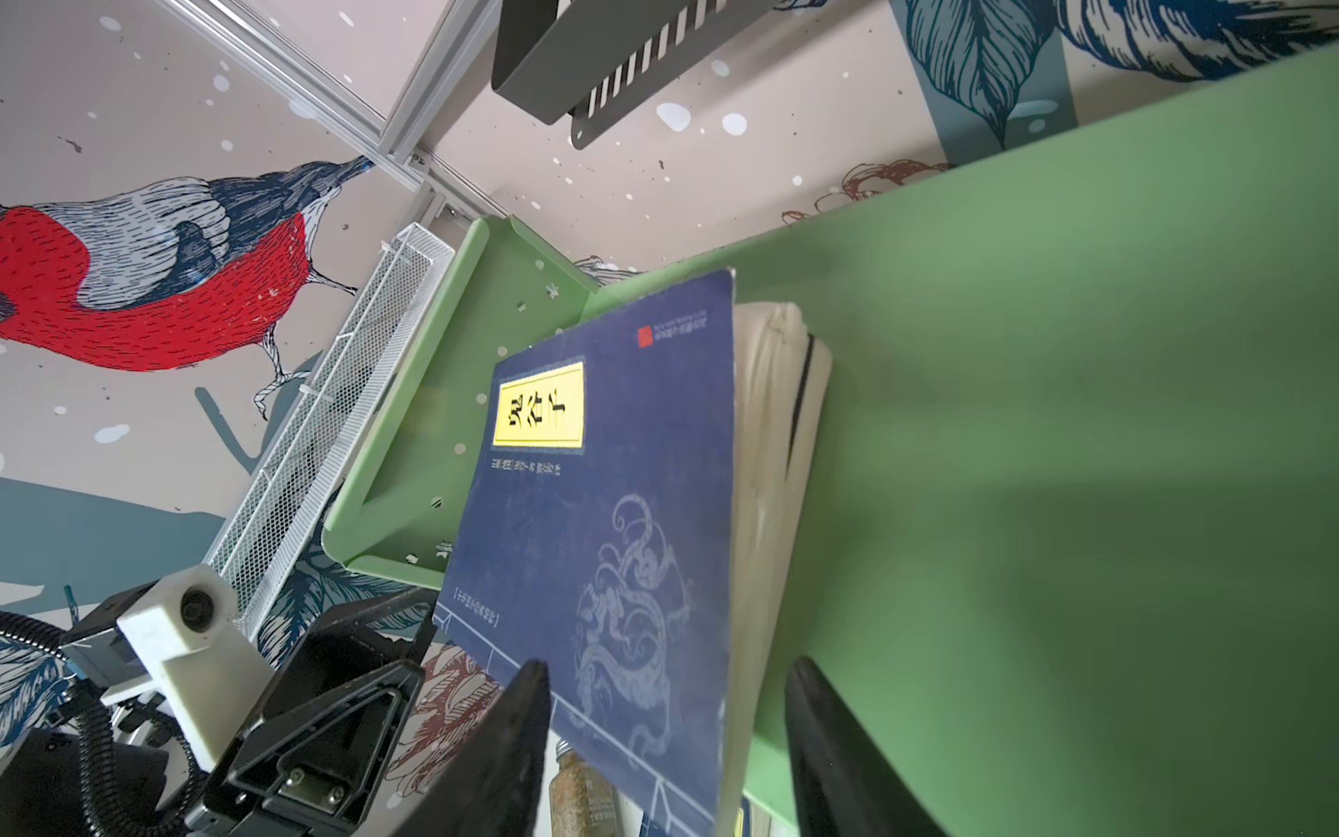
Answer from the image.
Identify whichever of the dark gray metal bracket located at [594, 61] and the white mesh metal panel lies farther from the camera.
The white mesh metal panel.
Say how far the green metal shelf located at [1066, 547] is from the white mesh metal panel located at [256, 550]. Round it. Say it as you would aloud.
Twenty-seven inches.
